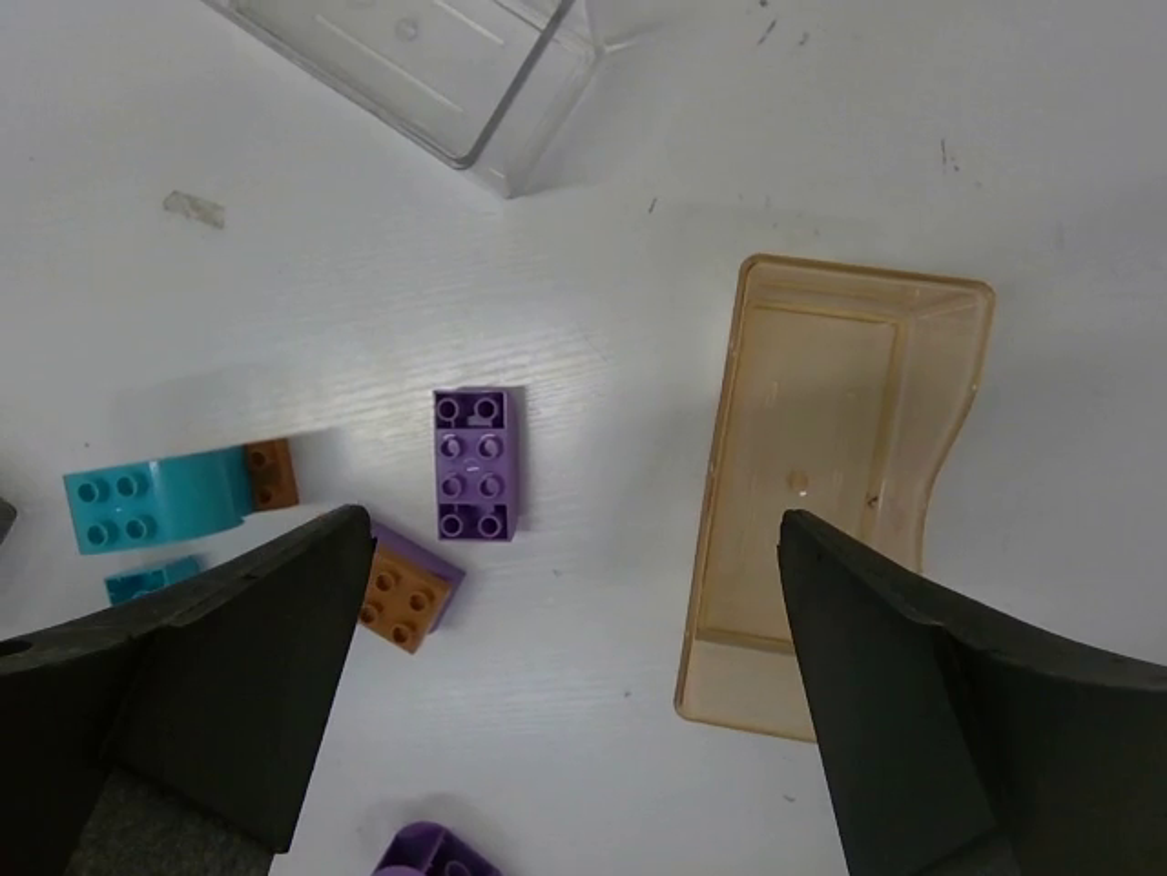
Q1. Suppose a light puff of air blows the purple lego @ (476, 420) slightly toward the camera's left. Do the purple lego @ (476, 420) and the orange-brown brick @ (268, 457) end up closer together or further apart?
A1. Closer together

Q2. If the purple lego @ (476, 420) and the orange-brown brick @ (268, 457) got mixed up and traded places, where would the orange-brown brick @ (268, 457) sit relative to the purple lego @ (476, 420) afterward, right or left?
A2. Right

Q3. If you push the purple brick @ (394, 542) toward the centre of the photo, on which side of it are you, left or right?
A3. Left

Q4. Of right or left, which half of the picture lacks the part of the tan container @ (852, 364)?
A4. Left

